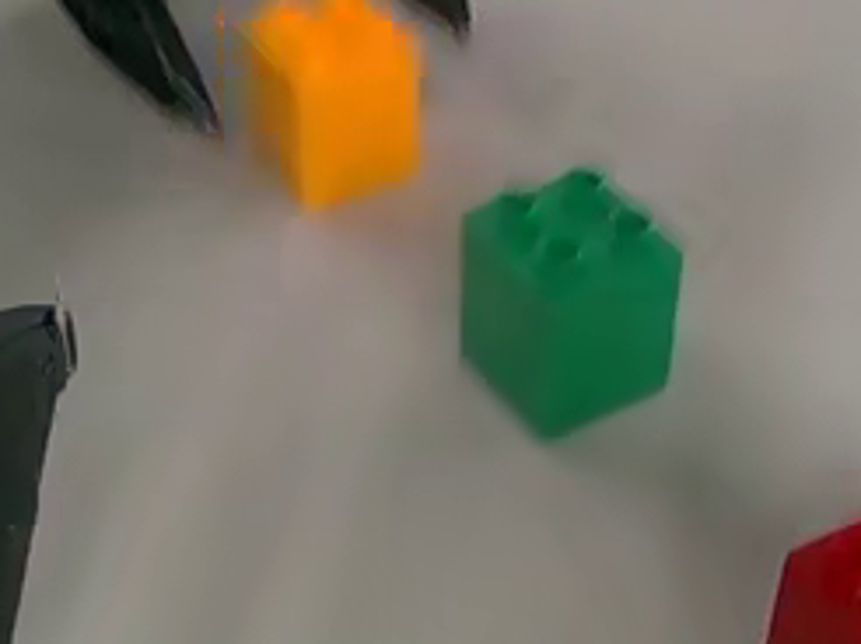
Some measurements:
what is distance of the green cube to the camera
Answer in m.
0.255 m.
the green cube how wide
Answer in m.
0.042 m.
